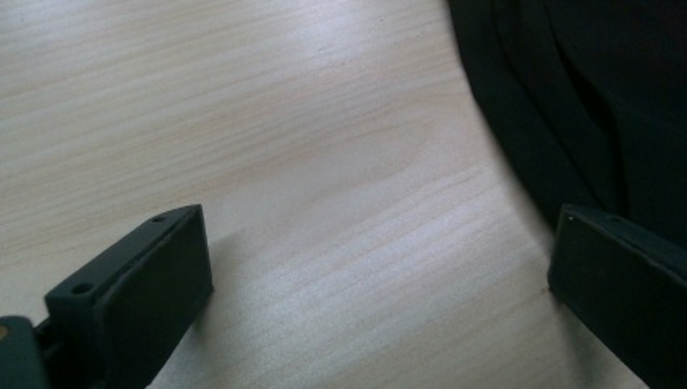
What's the depth to point (634, 109)? Answer in a sentence.
Point (634, 109) appears at a camera distance of 14 cm.

Point to the dark cloth. It may not be in the frame, in which case answer none.
(584, 98)

